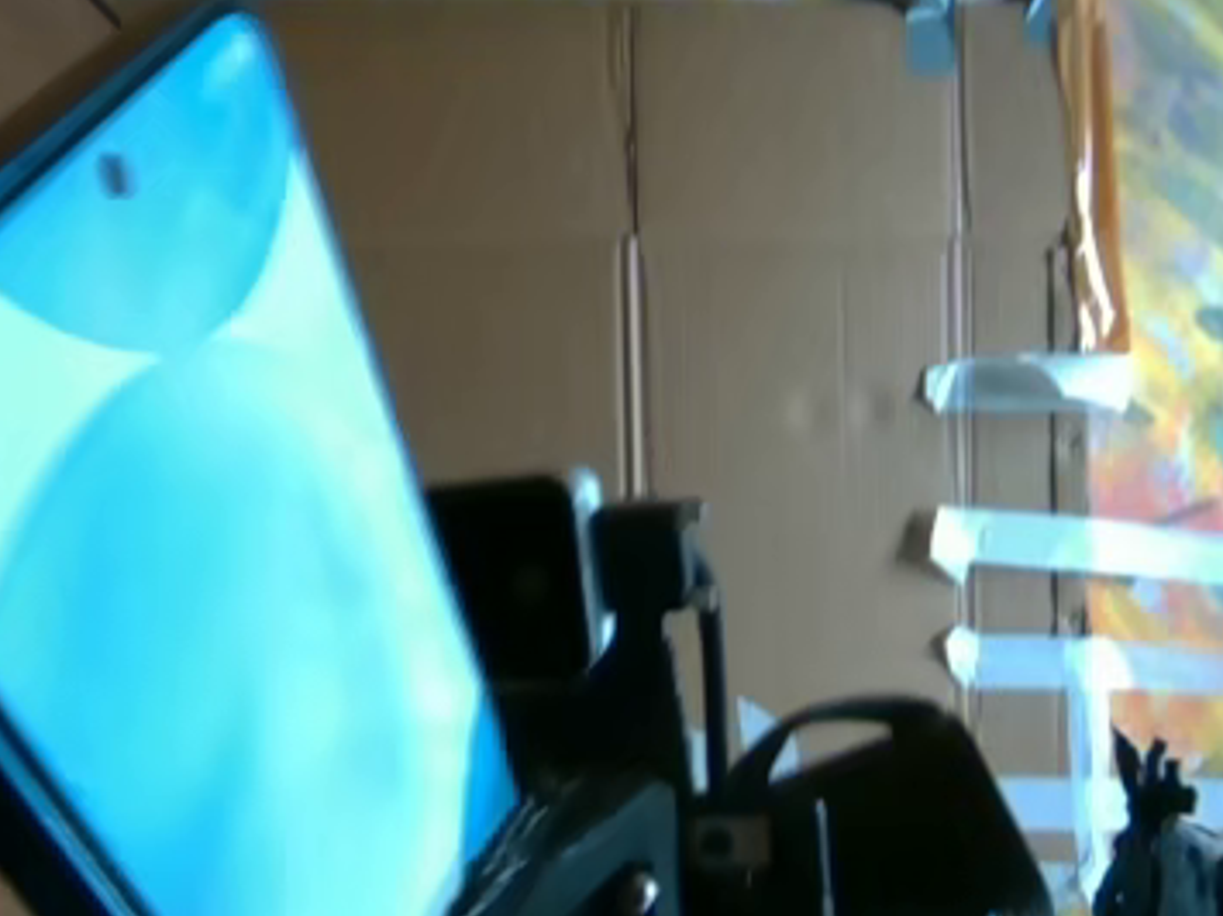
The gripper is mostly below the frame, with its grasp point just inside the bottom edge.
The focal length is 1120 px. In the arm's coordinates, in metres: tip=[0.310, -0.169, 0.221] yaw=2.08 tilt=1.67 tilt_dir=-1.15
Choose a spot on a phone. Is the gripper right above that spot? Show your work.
Phone: at (67, 473)
Where the gripper would land: (254, 904)
Offset right in the image: about -0.003 m
Offset up in the image: about -0.041 m, after correcting for the viewing angle (in raw pixels, the point is above the landing spot)
Image right, in the arm's axes = (cos(yaw), sin(yaw)) = (cos(2.08), sin(2.08)) = (-0.487, 0.873)
Image up, in the arm's axes = (-sin(yaw), cos(yaw)) = (-0.873, -0.487)
Move = offset right * image right + offset up * image up = -0.003 * (-0.487, 0.873) + (-0.041) * (-0.873, -0.487) = (0.037, 0.017) m
Target = tip + move = (0.310, -0.169) + (0.037, 0.017) = (0.347, -0.152) m
Length of the move = sqrt(0.037^2 + 0.017^2) = 0.041 m
Lined up (within 0.02 m)? 0.041 >= 0.02, so no
